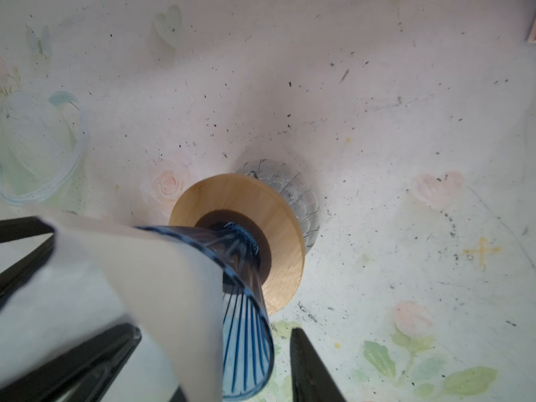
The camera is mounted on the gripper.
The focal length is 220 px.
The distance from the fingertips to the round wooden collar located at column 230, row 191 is 0.08 m.
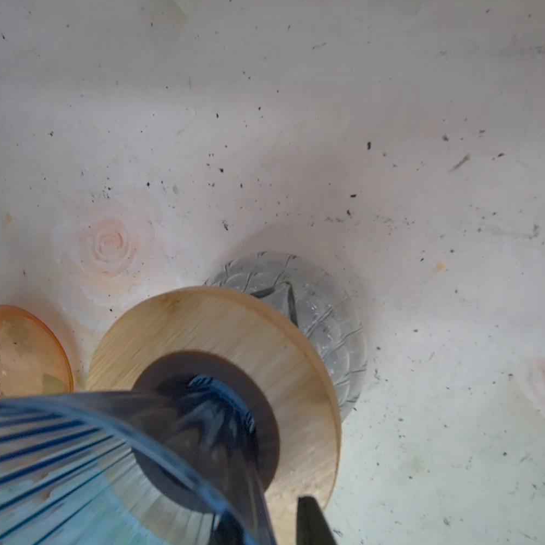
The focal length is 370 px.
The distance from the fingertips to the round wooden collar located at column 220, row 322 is 0.06 m.
